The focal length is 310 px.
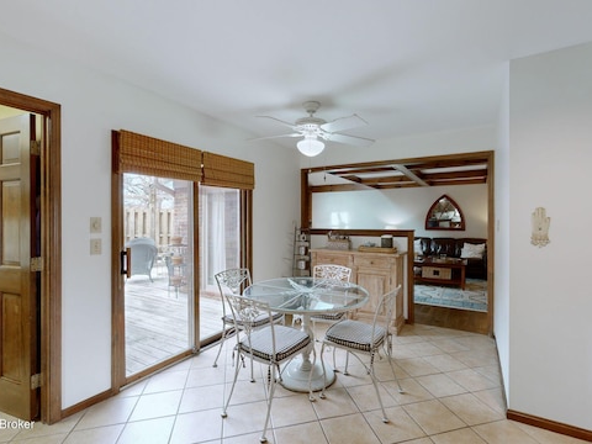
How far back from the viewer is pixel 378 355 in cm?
312

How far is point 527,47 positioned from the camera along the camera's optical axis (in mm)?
1897

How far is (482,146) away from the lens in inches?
139

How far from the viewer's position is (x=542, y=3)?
1502mm

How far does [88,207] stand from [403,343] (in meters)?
3.29

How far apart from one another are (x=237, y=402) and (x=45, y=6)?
2704 mm

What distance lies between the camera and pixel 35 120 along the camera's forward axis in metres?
2.21

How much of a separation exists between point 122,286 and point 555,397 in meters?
3.22

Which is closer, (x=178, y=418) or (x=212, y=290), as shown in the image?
(x=178, y=418)

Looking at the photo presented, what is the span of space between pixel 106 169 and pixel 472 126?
12.4 ft

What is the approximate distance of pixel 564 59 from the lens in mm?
1900

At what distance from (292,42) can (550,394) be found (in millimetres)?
2819

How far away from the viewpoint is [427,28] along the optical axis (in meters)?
1.73

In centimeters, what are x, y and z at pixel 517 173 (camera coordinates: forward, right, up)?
(204, 153, 33)

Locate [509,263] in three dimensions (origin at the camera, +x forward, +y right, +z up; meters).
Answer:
(2.08, 1.50, -0.29)

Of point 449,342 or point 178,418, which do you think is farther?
point 449,342

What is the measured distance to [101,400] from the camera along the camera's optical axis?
2.41 meters

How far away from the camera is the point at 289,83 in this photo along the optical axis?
2512mm

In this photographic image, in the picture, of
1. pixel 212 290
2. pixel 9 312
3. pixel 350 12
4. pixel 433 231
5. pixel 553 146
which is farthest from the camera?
pixel 433 231

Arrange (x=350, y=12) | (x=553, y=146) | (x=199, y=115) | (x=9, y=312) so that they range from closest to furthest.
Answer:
(x=350, y=12), (x=553, y=146), (x=9, y=312), (x=199, y=115)

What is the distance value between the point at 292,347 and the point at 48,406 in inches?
65.3

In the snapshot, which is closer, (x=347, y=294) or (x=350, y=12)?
(x=350, y=12)

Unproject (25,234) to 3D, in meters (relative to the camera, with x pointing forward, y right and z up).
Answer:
(2.22, -1.85, -0.09)
